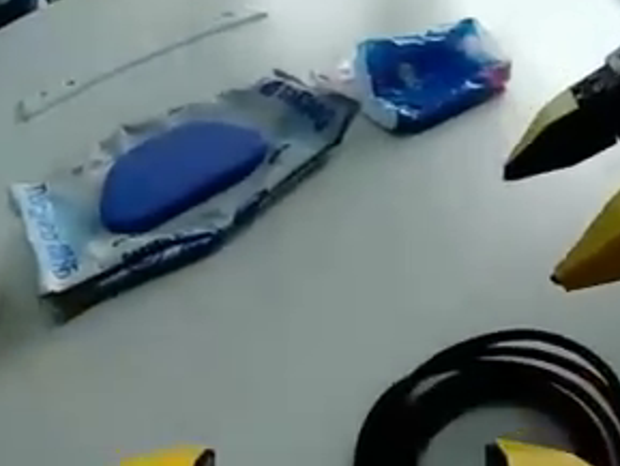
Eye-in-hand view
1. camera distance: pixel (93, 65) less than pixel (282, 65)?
no
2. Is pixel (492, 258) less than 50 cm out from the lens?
yes
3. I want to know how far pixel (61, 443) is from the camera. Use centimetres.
16.4 cm
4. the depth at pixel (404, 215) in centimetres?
24.0 cm
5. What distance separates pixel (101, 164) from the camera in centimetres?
27.9 cm
